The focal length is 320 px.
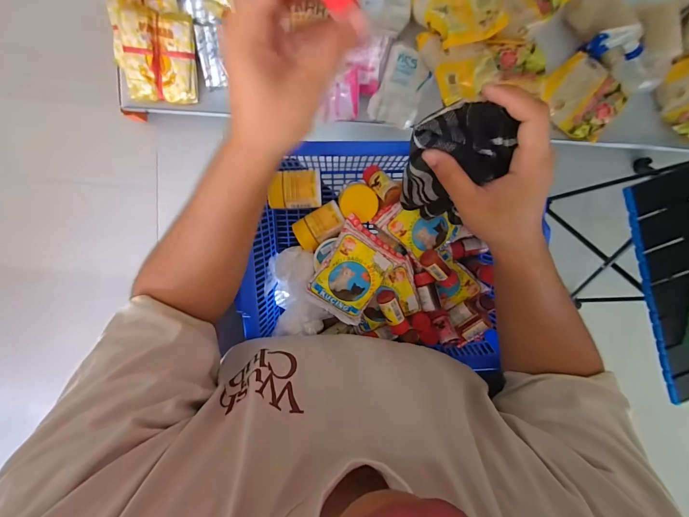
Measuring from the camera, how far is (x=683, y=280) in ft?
1.841

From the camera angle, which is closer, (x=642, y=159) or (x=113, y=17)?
(x=113, y=17)

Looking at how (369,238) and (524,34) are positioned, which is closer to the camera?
(369,238)

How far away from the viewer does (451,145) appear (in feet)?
0.827

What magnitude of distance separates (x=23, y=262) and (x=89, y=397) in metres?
1.346

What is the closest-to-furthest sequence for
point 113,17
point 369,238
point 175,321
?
point 175,321 → point 369,238 → point 113,17

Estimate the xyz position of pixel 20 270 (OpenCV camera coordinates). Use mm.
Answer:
(-1156, 42, 1148)

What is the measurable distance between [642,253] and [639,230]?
4.3cm

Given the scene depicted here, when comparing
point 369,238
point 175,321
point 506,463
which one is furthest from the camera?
point 369,238

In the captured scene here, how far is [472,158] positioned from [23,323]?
1.629 m

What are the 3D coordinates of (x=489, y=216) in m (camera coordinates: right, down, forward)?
(0.115, -0.033, 0.257)

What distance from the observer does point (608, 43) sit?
2.327ft

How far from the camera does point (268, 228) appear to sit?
1.333 feet

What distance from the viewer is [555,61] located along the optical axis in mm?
806

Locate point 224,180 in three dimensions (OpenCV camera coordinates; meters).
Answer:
(-0.094, -0.061, 0.252)

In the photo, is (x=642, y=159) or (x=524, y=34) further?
(x=642, y=159)

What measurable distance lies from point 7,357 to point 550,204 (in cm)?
191.9

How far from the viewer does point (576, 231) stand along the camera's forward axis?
2.752 feet

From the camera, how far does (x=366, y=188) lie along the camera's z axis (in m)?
0.376

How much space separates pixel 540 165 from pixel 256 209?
22.4 cm

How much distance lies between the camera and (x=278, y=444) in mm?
229

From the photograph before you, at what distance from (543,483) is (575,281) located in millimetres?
1033

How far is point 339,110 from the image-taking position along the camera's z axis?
71.3 centimetres
